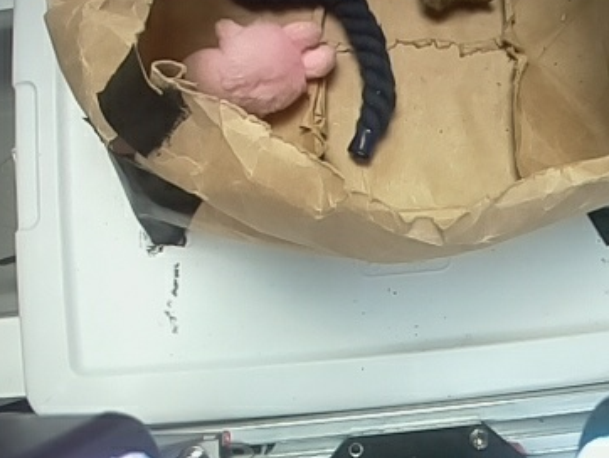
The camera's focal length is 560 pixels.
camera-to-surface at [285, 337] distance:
0.29 meters
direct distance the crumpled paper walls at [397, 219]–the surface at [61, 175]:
0.22 meters
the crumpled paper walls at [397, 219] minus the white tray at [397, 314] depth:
-0.12 meters
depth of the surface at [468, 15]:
0.30 meters
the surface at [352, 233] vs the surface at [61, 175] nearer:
the surface at [352, 233]
